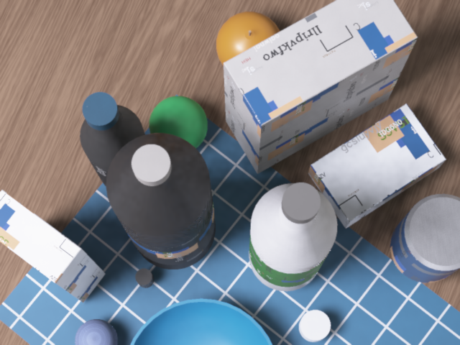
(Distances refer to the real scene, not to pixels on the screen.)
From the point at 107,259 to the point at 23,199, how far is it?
11.0 cm

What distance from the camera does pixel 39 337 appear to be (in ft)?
3.755

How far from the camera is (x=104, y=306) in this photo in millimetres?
1151

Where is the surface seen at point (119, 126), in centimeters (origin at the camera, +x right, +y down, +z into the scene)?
(-9.8, -4.1, 99.0)

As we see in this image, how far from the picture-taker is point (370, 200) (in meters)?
1.130

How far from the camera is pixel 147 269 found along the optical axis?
115.9 centimetres

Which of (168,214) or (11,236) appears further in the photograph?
(11,236)

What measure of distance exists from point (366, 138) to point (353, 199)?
66 millimetres

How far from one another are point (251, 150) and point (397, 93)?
0.186 metres

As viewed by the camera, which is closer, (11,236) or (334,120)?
(11,236)

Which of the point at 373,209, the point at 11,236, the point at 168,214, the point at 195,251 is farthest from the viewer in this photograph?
the point at 373,209

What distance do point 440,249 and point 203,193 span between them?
258 millimetres

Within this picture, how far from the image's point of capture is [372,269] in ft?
3.795

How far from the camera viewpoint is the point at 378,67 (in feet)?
3.349

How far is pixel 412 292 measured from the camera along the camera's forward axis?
3.778ft

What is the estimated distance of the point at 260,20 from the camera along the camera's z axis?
1.153m

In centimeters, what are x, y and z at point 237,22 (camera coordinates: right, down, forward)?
(0.8, -15.5, 115.2)
